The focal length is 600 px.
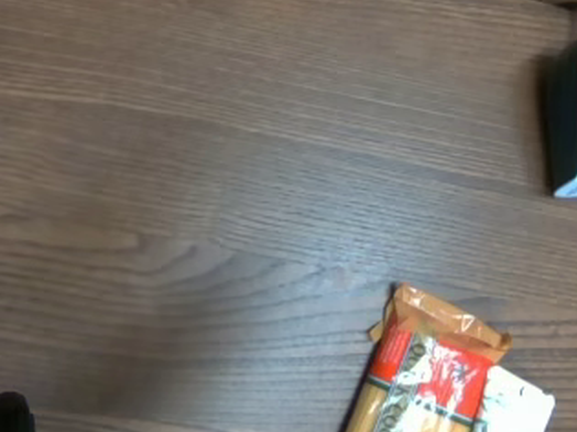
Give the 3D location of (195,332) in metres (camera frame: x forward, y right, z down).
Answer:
(0.424, -0.064, 0.081)

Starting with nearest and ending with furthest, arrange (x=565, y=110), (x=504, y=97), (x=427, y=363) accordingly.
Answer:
1. (x=427, y=363)
2. (x=565, y=110)
3. (x=504, y=97)

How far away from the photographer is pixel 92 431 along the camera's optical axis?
16.05 inches

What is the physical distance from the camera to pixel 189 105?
0.45 meters

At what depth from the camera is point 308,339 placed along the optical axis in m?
0.43

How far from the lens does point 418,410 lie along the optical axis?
1.322 ft

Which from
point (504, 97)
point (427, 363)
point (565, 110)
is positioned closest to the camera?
point (427, 363)

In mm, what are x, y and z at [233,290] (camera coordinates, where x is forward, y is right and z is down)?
(431, -38, 53)

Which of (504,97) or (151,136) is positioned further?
(504,97)

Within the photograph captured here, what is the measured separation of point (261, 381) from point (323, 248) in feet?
0.35

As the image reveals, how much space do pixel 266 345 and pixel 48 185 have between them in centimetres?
18.8

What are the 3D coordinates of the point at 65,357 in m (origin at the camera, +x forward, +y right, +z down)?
(0.412, -0.149, 0.095)

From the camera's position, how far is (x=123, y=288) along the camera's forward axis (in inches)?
16.62

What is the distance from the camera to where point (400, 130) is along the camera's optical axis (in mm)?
462

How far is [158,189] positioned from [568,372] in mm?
345

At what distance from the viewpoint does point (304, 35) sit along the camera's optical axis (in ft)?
1.52

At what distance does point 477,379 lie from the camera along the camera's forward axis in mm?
411

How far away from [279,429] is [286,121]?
224 millimetres

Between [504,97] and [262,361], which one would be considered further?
[504,97]

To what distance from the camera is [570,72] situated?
0.43 metres

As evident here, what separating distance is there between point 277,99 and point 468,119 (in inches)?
6.06

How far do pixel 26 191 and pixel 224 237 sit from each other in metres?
0.14

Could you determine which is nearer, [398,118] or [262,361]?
[262,361]
